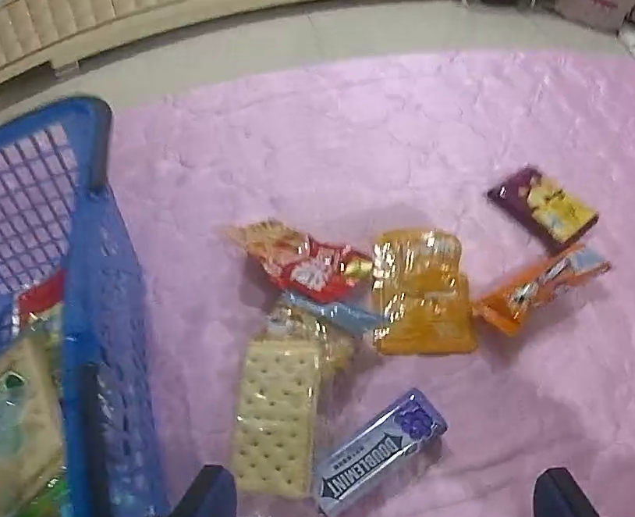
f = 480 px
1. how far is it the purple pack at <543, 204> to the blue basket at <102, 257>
28.2 cm
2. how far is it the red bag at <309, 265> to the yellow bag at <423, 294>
7.1 cm
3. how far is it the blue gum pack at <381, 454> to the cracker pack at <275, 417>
5.4 cm
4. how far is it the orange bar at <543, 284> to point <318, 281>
13.3 cm
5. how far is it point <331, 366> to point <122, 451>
11.0 cm
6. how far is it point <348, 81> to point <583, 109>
22.8 cm
